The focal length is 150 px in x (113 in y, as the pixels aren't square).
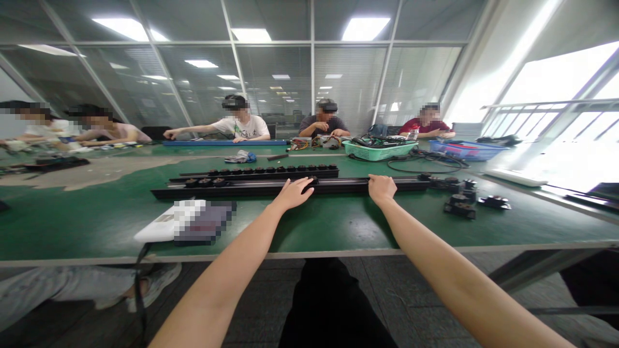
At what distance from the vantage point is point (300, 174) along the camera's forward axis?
1.986ft

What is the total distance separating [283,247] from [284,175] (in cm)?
36.3

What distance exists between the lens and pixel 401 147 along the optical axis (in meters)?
0.919

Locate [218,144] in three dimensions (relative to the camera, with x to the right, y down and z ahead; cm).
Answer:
(-83.6, -40.9, 135.3)

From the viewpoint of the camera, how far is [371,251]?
28.5 centimetres

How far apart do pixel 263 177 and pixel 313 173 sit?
199 mm

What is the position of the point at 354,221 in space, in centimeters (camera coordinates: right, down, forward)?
(10.5, 13.8, 36.9)

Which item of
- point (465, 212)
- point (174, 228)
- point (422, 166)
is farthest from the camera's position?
point (422, 166)

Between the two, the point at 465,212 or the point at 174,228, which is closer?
the point at 174,228

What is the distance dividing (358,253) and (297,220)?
0.512ft

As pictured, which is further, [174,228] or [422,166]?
[422,166]

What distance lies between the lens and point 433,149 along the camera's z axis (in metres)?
1.011

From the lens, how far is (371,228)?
352 mm

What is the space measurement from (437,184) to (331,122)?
1522mm

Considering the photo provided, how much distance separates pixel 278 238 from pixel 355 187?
334 mm

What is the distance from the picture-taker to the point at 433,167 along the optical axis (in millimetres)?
763

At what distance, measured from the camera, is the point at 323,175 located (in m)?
0.610

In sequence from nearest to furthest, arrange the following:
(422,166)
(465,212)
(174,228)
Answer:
(174,228), (465,212), (422,166)

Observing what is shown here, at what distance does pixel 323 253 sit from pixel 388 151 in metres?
0.829

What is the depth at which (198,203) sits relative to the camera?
0.419 metres

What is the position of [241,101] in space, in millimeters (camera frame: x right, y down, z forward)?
(-681, -995, 1449)

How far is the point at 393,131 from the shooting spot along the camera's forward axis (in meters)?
2.391

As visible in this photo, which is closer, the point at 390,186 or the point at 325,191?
the point at 390,186
